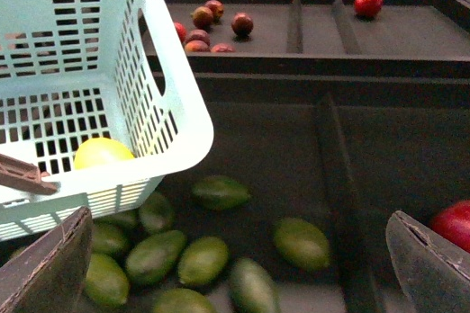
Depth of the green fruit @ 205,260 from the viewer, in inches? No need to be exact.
approximately 18 in
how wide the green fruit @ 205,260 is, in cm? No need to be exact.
approximately 8 cm
